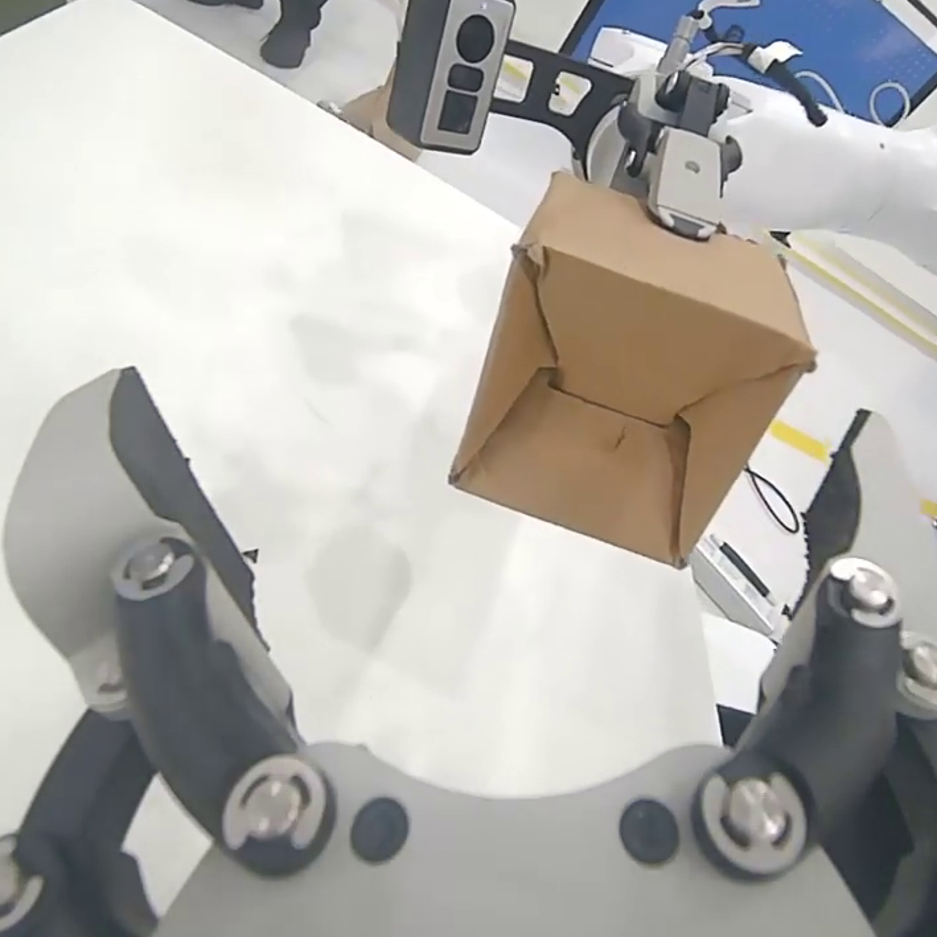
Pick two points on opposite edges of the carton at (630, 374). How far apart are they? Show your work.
True size ~ 7.6 cm
Edge pixels: (495, 325), (767, 425)
Size in pixels = sqrt((767 - 495)**2 + (425 - 325)**2) = 290 px
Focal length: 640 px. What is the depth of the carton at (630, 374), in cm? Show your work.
Depth = focal length * true size / size in pixels = 640 * 7.6 / 290 = 16.8 cm
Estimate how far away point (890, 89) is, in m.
2.88
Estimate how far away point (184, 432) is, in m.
0.32
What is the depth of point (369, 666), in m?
0.30
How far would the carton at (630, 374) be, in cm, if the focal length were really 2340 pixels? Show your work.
Depth = focal length * true size / size in pixels = 2340 * 7.6 / 290 = 61.3 cm
